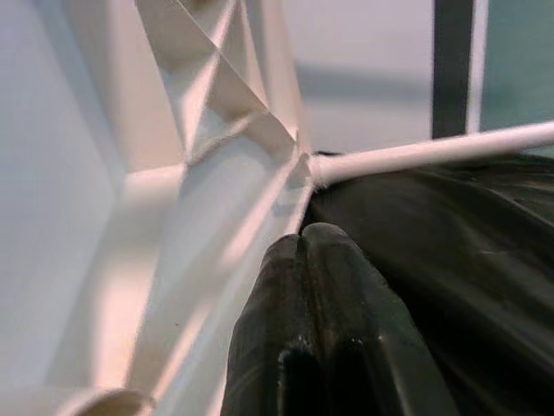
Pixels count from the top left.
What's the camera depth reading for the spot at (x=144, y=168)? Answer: 10.9 cm
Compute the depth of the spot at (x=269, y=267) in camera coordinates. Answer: 7.0 cm
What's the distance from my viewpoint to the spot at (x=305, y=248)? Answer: 7.3 cm
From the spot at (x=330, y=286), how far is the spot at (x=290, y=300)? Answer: 1.2 cm
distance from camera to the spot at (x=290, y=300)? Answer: 6.0 cm
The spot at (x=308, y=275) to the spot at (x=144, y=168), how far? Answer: 6.8 cm
